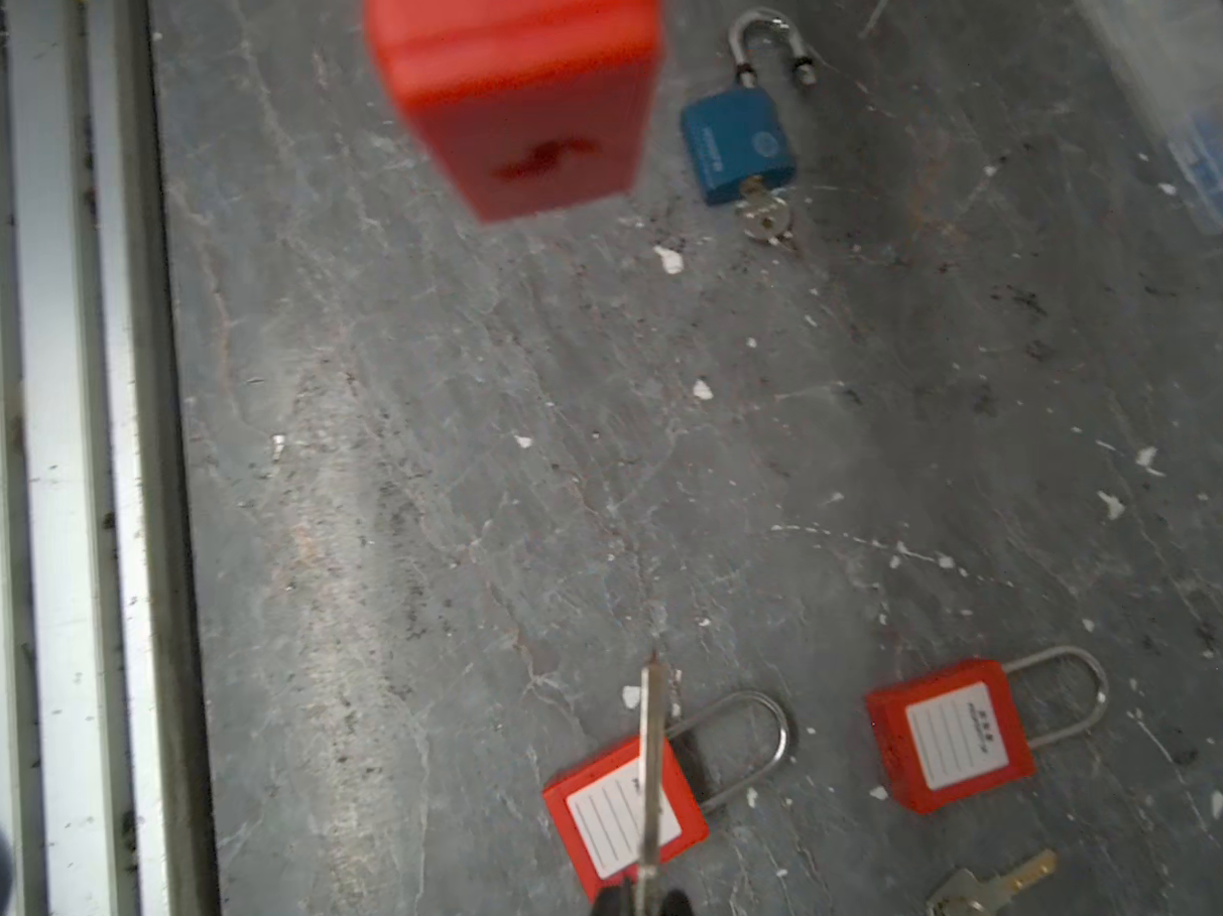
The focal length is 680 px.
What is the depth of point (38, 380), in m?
0.254
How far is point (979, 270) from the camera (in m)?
0.280
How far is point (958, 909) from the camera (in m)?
0.246
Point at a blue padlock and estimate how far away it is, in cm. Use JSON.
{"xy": [733, 136], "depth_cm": 26.5}
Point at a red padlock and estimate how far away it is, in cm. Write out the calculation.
Pixel: (512, 18)
Opposite edges: (381, 74), (655, 74)
Apparent size = 655 - 381 = 274 px
True size ≈ 2.0 cm
Distance = focal length × true size / apparent size = 680 × 2.0 / 274 = 5.0 cm
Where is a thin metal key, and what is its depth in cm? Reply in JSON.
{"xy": [962, 908], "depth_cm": 24.6}
